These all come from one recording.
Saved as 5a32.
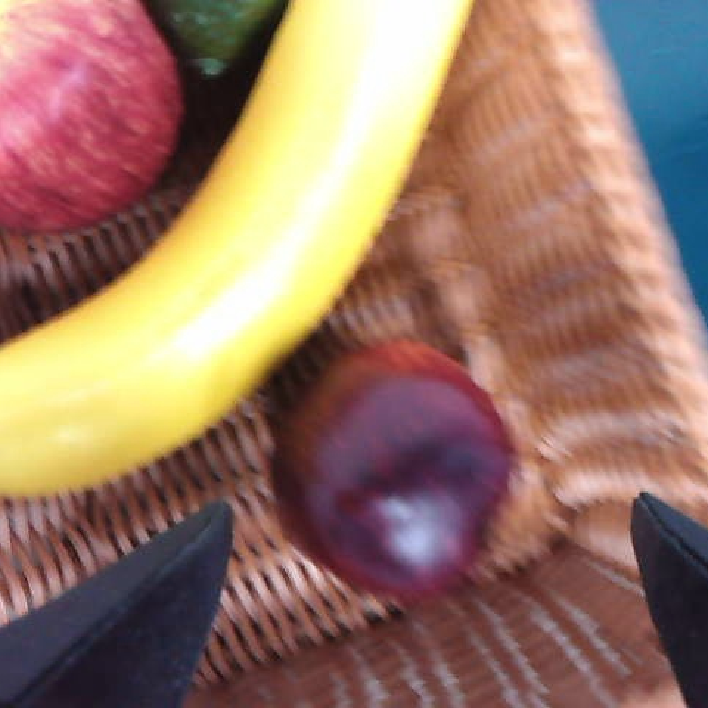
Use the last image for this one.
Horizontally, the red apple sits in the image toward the left.
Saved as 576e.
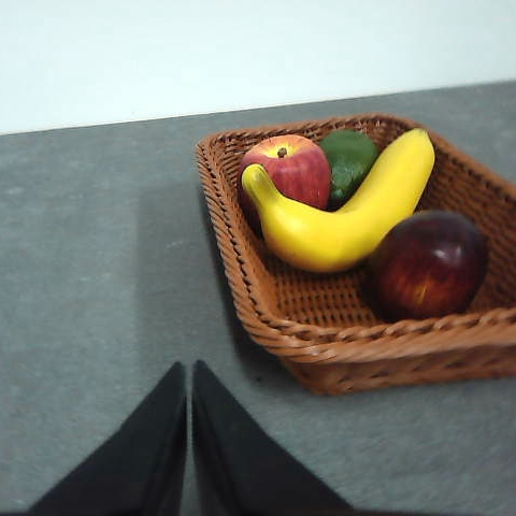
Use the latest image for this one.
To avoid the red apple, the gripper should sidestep left.
